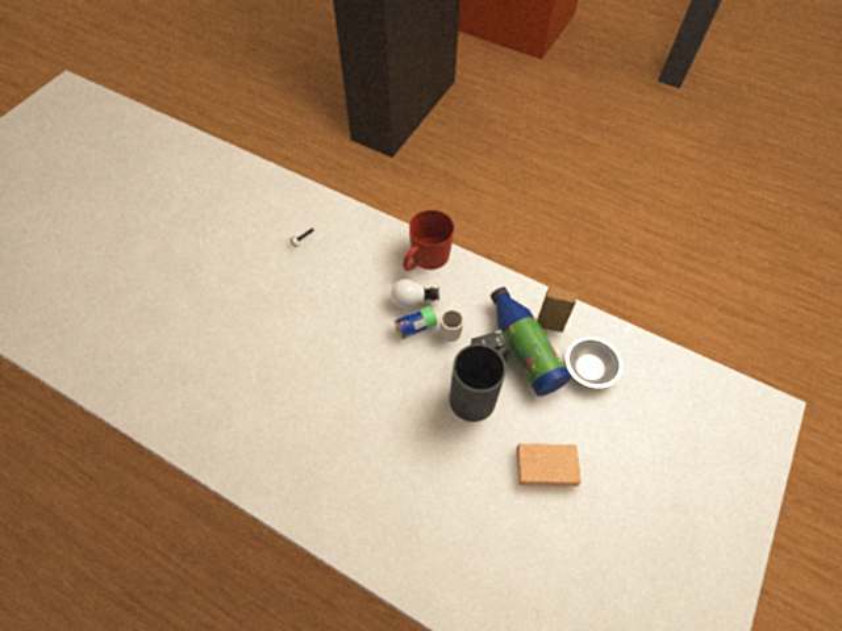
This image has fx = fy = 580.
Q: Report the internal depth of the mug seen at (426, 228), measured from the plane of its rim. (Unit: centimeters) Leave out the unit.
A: 7
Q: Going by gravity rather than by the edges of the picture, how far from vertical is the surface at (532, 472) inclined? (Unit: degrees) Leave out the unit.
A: 90
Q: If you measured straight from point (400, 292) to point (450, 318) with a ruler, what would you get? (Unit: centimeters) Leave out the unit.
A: 9
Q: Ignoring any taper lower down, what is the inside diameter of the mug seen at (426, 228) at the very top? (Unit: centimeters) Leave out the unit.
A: 7
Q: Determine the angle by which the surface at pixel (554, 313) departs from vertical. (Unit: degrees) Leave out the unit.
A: 0
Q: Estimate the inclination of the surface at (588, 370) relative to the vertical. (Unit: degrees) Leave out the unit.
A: 90
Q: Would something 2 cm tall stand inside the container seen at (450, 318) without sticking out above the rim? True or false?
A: True.
